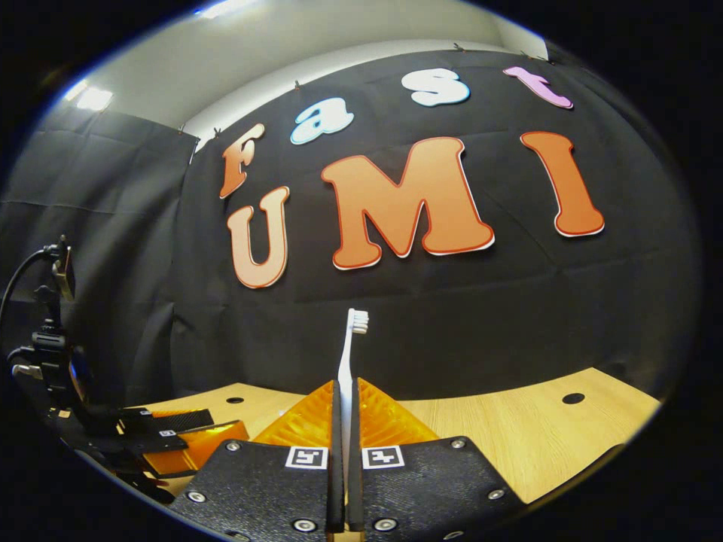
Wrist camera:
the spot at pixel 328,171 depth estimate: 58.3 cm
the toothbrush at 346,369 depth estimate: 14.6 cm
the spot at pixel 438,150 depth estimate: 47.2 cm
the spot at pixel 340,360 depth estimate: 56.0 cm
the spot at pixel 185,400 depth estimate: 50.5 cm
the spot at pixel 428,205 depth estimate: 48.4 cm
